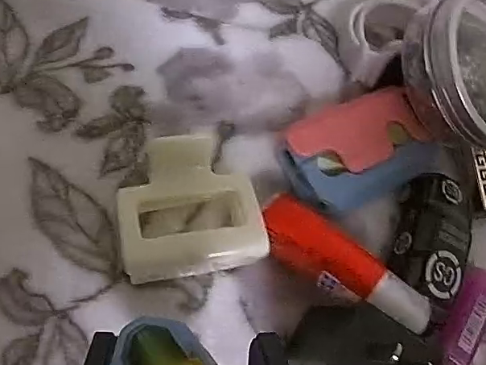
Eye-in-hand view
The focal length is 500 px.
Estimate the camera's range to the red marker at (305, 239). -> 18cm
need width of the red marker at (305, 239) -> 2cm
